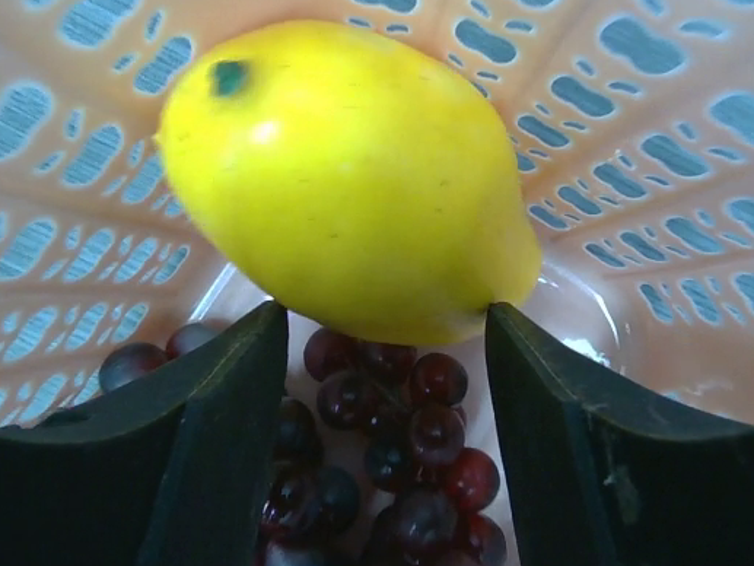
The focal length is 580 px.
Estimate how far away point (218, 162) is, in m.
0.102
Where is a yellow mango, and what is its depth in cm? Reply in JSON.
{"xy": [350, 172], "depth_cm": 10.4}
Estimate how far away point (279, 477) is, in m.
0.158
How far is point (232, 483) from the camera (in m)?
0.099
